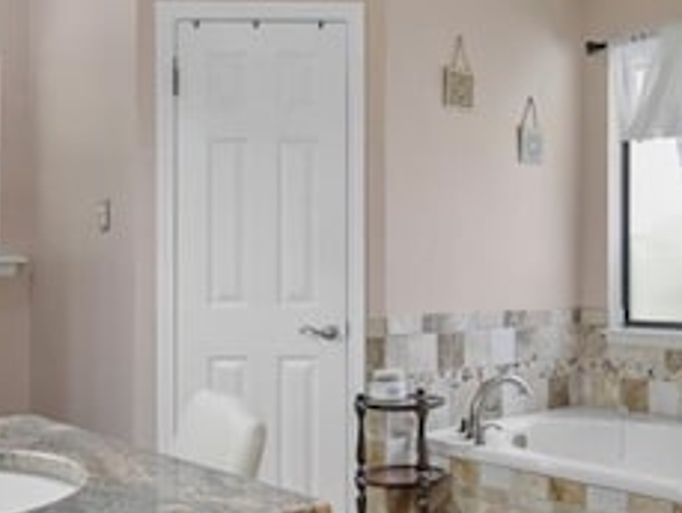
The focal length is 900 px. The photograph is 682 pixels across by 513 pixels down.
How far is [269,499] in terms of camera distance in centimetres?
109

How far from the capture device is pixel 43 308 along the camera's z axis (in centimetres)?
402

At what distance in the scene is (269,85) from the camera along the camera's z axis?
132 inches

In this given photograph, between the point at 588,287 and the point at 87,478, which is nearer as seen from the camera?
the point at 87,478

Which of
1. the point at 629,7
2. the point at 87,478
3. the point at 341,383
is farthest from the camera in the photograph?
the point at 629,7

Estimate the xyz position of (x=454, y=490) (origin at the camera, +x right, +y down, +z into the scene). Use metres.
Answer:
(0.40, 0.81, 3.08)

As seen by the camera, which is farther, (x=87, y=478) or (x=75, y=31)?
(x=75, y=31)

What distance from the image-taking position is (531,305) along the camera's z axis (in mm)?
3810

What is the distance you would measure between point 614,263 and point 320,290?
1441 millimetres

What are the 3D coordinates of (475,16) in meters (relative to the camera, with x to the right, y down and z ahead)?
(0.56, -0.97, 3.61)

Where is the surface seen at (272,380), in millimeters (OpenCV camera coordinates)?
(-227, 449, 3315)

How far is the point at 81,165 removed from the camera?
3.74 m

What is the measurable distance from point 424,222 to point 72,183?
1.43 m

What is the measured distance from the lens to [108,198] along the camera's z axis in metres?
3.57

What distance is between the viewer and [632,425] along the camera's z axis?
3.53 metres

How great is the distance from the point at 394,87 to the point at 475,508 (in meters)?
1.53

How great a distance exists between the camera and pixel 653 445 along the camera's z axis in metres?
3.44

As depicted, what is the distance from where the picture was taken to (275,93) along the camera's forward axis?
3.35 meters

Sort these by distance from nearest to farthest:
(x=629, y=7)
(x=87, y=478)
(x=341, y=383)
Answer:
(x=87, y=478) < (x=341, y=383) < (x=629, y=7)

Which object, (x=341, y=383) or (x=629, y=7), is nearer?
(x=341, y=383)

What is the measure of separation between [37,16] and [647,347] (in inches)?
116

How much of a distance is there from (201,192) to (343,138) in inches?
21.7

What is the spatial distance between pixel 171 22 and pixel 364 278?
45.4 inches
